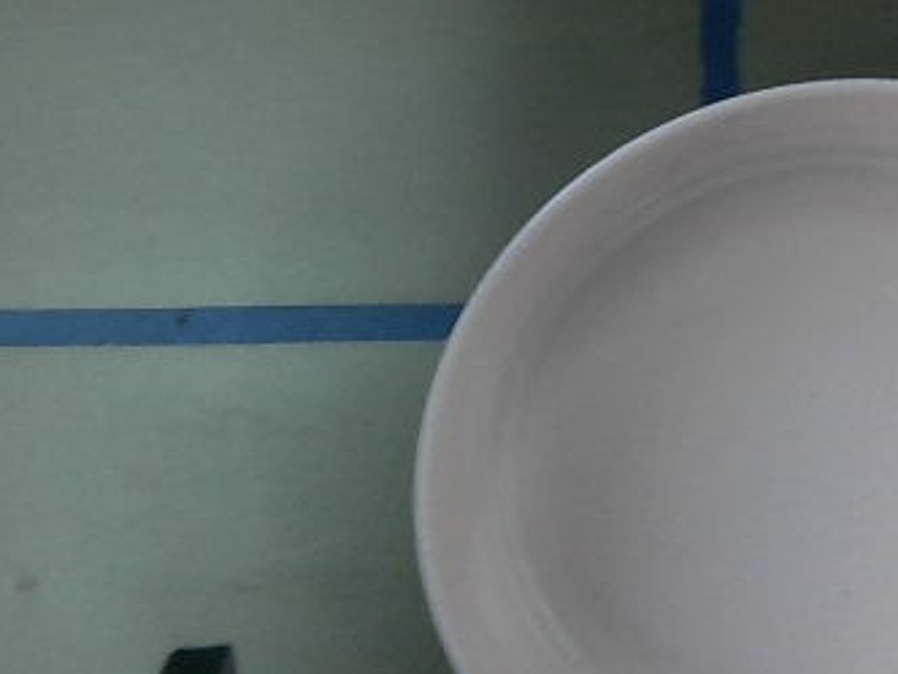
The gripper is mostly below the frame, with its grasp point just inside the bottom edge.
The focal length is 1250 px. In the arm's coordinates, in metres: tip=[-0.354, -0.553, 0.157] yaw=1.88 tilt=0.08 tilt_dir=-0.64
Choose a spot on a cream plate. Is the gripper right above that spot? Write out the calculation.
Cream plate: at (861, 383)
Where the gripper would land: (608, 349)
Error right in the picture: about 0.064 m
Error up in the picture: about -0.009 m
Picture right, in the arm's axes = (cos(yaw), sin(yaw)) = (cos(1.88), sin(1.88)) = (-0.304, 0.953)
Picture up, in the arm's axes = (-sin(yaw), cos(yaw)) = (-0.953, -0.304)
Move = error right * picture right + error up * picture up = 0.064 * (-0.304, 0.953) + (-0.009) * (-0.953, -0.304) = (-0.011, 0.064) m
Target = tip + move = (-0.354, -0.553) + (-0.011, 0.064) = (-0.365, -0.489) m
Distance to move = sqrt((-0.011)^2 + 0.064^2) = 0.065 m
Lined up (within 0.02 m)? 0.065 >= 0.02, so no
